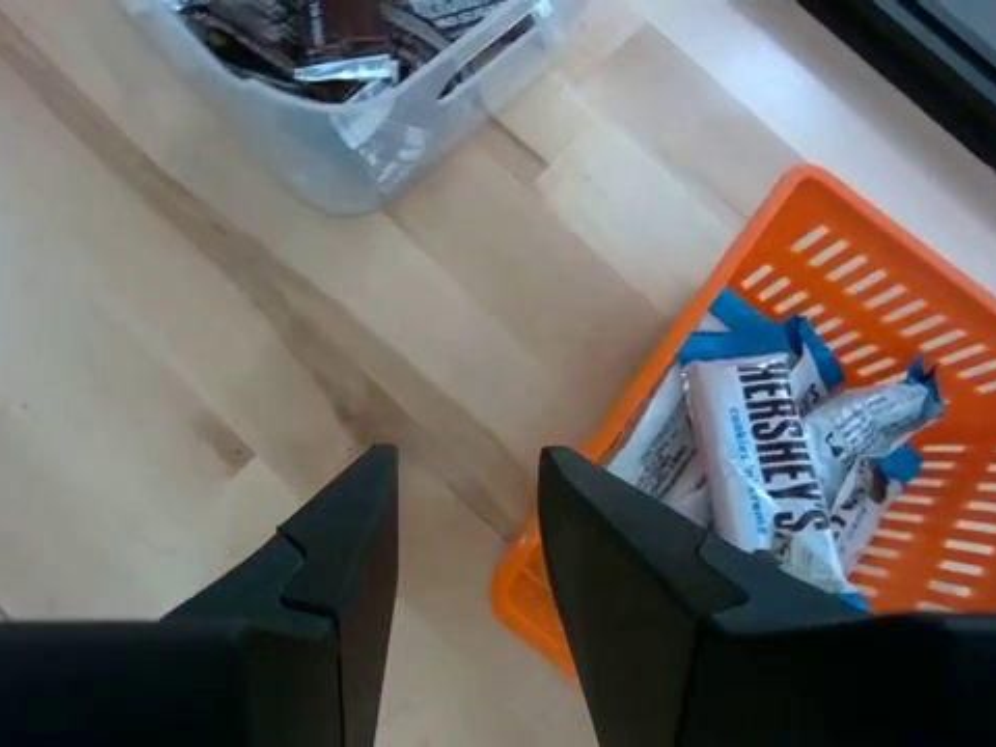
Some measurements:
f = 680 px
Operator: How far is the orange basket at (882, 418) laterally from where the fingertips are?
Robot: 12.7 centimetres to the right
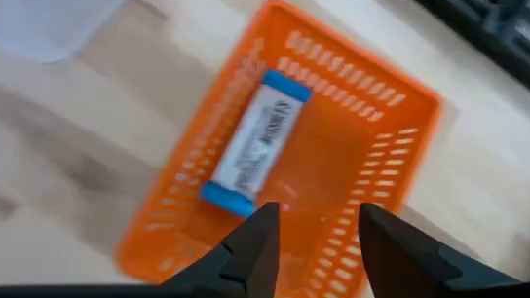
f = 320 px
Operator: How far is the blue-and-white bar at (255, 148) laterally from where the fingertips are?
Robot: 3.7 centimetres to the left
